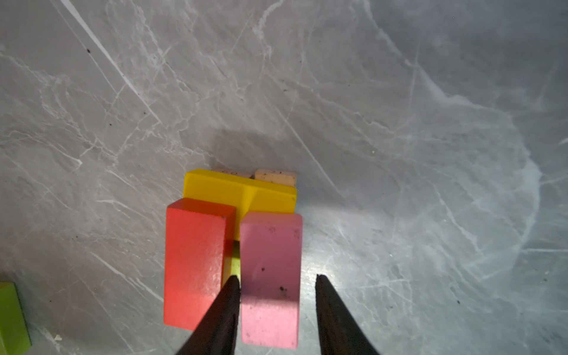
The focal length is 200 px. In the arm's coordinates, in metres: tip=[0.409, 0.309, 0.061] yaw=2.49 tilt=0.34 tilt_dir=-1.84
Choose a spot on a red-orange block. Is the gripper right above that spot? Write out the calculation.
Red-orange block: pixel (200, 222)
Going straight down, the gripper lands at: (275, 286)
Error right in the picture ≈ -0.035 m
Error up in the picture ≈ 0.028 m
Picture right, in the arm's axes = (cos(yaw), sin(yaw)) = (cos(2.49), sin(2.49)) = (-0.795, 0.606)
Picture up, in the arm's axes = (-sin(yaw), cos(yaw)) = (-0.606, -0.795)
Move = error right × picture right + error up × picture up = -0.035 × (-0.795, 0.606) + 0.028 × (-0.606, -0.795) = (0.011, -0.043) m
Target = tip + move = (0.409, 0.309) + (0.011, -0.043) = (0.420, 0.266) m
Distance to move = √(0.011² + (-0.043)²) = 0.044 m
Lined up (within 0.02 m)? 0.044 ≥ 0.02, so no
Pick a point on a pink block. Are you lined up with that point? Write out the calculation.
Pink block: pixel (271, 232)
Going straight down, the gripper lands at: (275, 286)
Error right in the picture ≈ -0.002 m
Error up in the picture ≈ 0.025 m
Picture right, in the arm's axes = (cos(yaw), sin(yaw)) = (cos(2.49), sin(2.49)) = (-0.795, 0.606)
Picture up, in the arm's axes = (-sin(yaw), cos(yaw)) = (-0.606, -0.795)
Move = error right × picture right + error up × picture up = -0.002 × (-0.795, 0.606) + 0.025 × (-0.606, -0.795) = (-0.014, -0.021) m
Target = tip + move = (0.409, 0.309) + (-0.014, -0.021) = (0.395, 0.288) m
Distance to move = √((-0.014)² + (-0.021)²) = 0.025 m
Lined up (within 0.02 m)? 0.025 ≥ 0.02, so no
